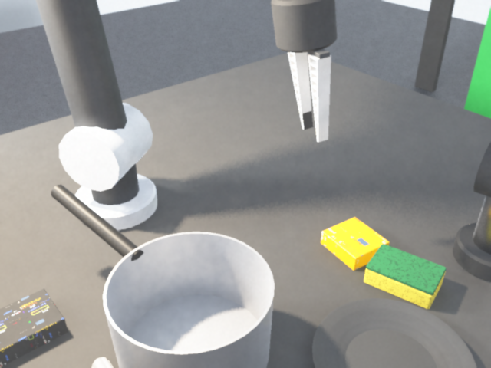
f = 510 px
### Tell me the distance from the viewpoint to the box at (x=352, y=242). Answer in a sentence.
From where the picture was taken, the box at (x=352, y=242) is about 81.0 cm away.

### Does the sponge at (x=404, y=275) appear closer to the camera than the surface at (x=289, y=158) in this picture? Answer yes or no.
yes

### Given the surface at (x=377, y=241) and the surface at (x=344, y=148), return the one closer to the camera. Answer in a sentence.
In the comparison between the surface at (x=377, y=241) and the surface at (x=344, y=148), the closer to the camera is the surface at (x=377, y=241).

